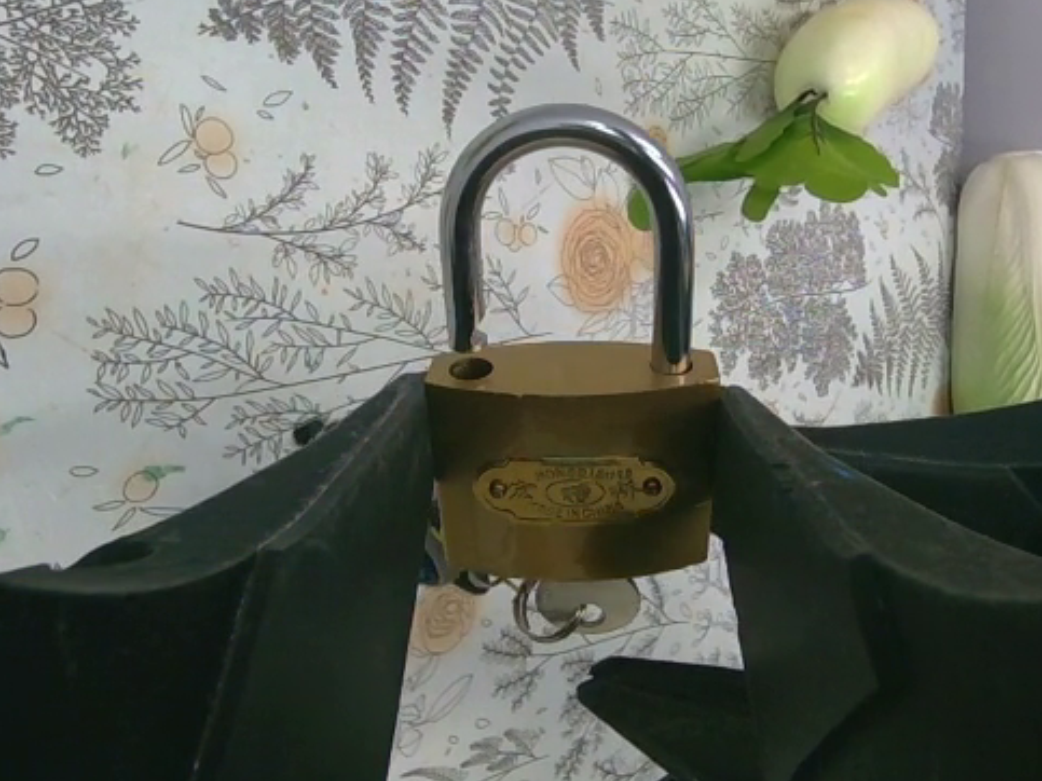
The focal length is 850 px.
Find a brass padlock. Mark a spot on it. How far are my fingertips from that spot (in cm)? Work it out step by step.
Where the fingertips would meet: pixel (572, 403), depth ≈ 14.9 cm
Brass padlock: pixel (570, 445), depth ≈ 13.3 cm
Forward = object depth - fingertip depth = 13.3 - 14.9 = -1.6 cm
Right of the fingertips ≈ 0.0 cm
Down from the fingertips ≈ 0.5 cm
Straight-line distance = √(forward² + right² + down²) = √((-1.6)² + 0.0² + 0.5²) = 1.7 cm
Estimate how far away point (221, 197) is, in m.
0.228
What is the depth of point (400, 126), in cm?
26.7
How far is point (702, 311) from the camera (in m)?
0.384
